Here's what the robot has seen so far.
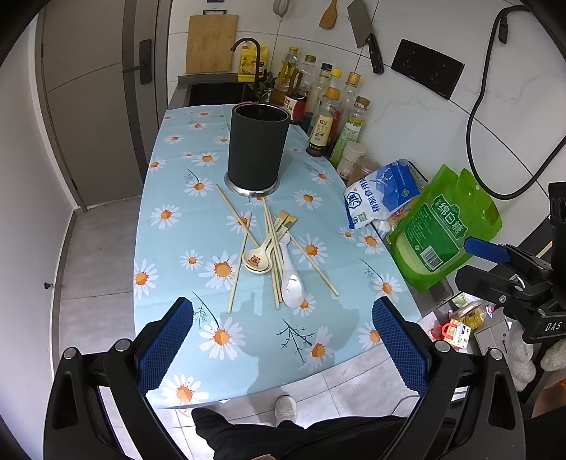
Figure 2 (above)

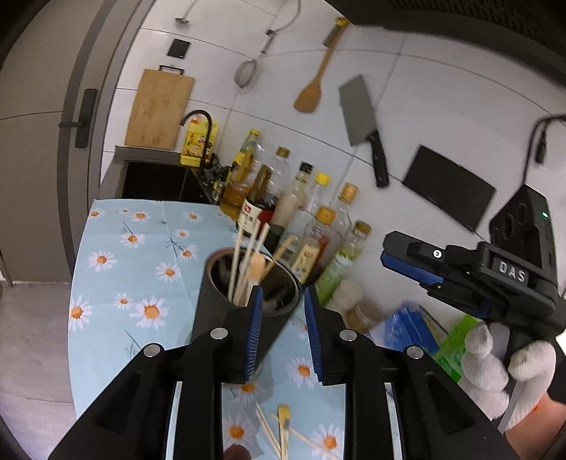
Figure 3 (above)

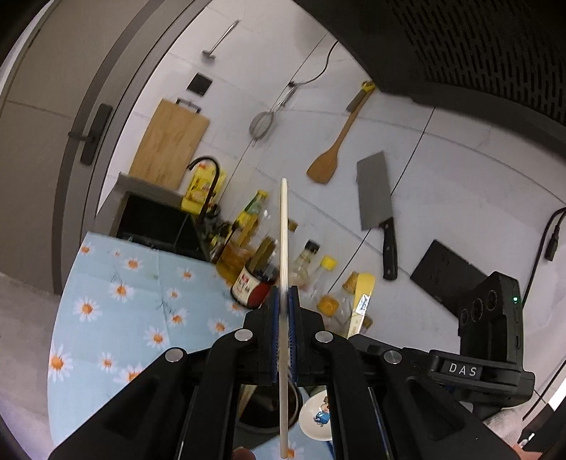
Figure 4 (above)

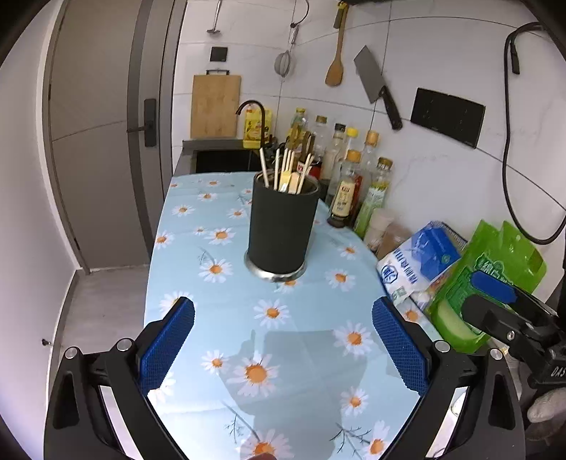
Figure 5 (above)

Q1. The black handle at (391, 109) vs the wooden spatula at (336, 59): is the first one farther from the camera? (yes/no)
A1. No

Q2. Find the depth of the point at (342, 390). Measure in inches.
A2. 8.9 inches

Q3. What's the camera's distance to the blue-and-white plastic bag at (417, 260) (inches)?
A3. 14.5 inches

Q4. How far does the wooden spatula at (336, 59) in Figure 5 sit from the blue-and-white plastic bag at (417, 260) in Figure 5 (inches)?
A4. 27.2 inches

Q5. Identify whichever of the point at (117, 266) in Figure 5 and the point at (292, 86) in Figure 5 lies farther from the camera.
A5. The point at (117, 266) in Figure 5

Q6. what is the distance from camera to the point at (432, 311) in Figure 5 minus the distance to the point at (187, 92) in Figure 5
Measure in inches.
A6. -23.6 inches

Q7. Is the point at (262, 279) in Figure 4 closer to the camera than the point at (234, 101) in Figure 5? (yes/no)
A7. Yes

